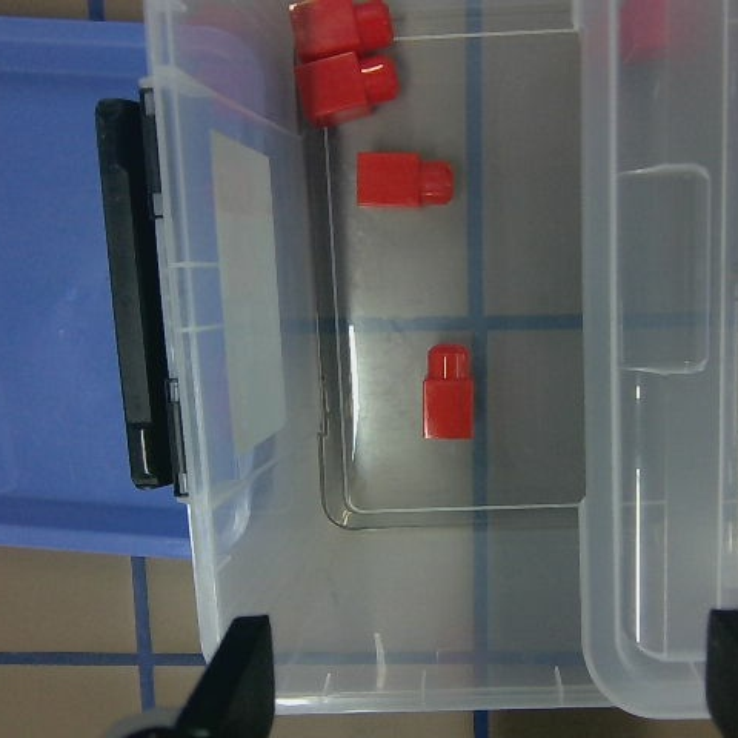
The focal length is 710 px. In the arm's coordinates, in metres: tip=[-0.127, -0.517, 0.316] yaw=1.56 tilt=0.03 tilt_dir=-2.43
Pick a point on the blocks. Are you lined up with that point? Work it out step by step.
Blocks: pixel (448, 391)
Going straight down, the gripper lands at: (461, 422)
Gap right in the picture ~ -0.008 m
Gap up in the picture ~ 0.020 m
Picture right, in the arm's axes = (cos(yaw), sin(yaw)) = (cos(1.56), sin(1.56)) = (0.011, 1.000)
Picture up, in the arm's axes = (-sin(yaw), cos(yaw)) = (-1.000, 0.011)
Move = gap right * picture right + gap up * picture up = -0.008 * (0.011, 1.000) + 0.020 * (-1.000, 0.011) = (-0.020, -0.008) m
New position = tip + move = (-0.127, -0.517) + (-0.020, -0.008) = (-0.147, -0.525) m
Distance to move = sqrt((-0.020)**2 + (-0.008)**2) = 0.022 m
Lined up (within 0.02 m)? 0.022 >= 0.02, so no
